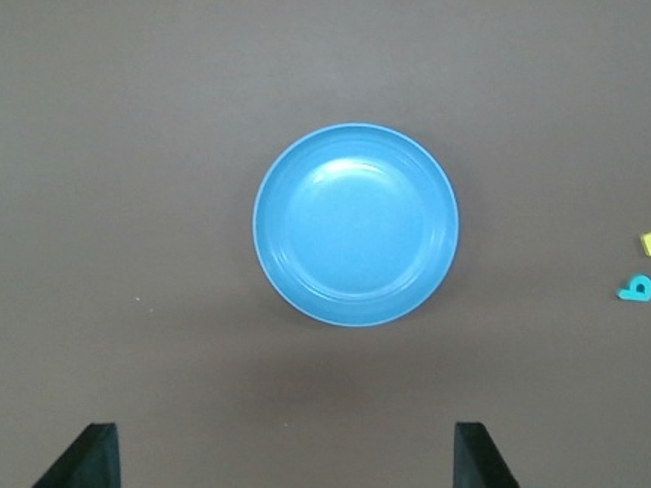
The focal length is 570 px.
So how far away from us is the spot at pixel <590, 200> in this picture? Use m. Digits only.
0.563
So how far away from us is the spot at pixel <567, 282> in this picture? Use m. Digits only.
0.575
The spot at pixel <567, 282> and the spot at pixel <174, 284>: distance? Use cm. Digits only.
40.0
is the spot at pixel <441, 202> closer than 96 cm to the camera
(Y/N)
Y.
